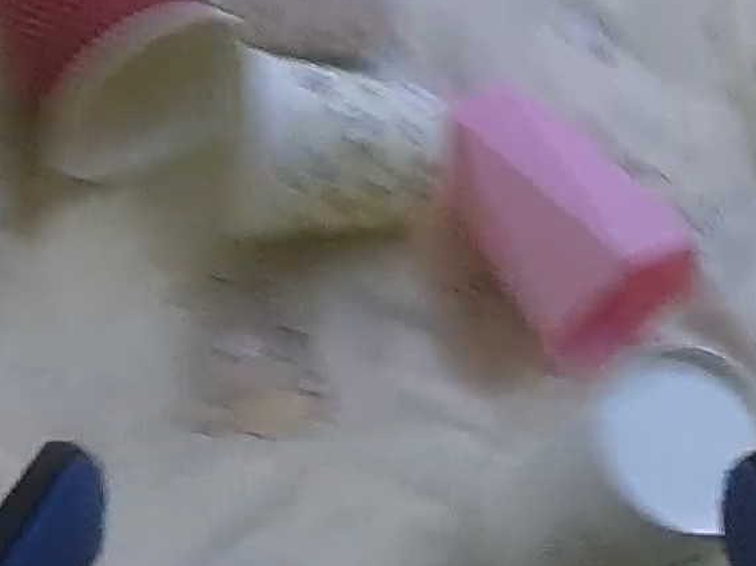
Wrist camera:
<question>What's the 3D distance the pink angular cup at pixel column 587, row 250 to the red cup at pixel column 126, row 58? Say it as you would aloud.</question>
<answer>One hundred sixty-nine millimetres.</answer>
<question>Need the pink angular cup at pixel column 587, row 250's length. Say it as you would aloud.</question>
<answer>One hundred five millimetres.</answer>
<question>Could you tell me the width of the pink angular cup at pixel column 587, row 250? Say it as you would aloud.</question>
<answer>Fifty-seven millimetres.</answer>
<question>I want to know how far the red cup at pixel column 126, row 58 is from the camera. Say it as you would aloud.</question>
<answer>Two hundred seventy-one millimetres.</answer>
